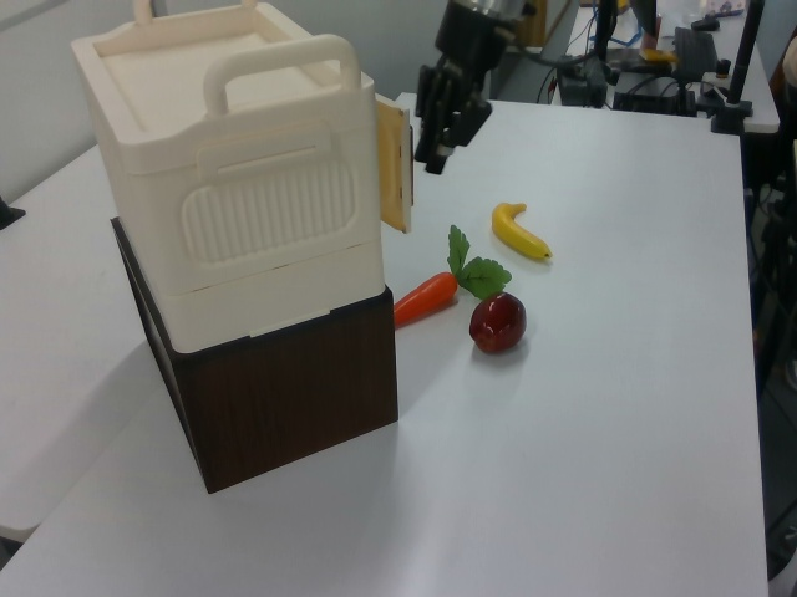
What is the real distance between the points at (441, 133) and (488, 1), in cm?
14.4
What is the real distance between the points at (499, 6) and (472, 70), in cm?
6.8
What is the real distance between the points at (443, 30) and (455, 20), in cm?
1.9
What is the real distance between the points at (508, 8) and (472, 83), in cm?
8.2
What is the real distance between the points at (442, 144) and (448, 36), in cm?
11.4
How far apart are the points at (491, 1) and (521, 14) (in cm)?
4.0
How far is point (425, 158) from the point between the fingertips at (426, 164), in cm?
1.5
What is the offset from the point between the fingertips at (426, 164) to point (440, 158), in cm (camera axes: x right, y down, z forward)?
1.4, -0.1, -3.1
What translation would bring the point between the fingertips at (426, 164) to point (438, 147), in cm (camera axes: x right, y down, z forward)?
1.3, -1.4, -3.3
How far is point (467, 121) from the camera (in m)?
0.799
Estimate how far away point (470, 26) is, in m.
0.776
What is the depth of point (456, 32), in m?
0.784
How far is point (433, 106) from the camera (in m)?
0.855
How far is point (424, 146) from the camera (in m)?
0.880
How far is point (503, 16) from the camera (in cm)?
78.1
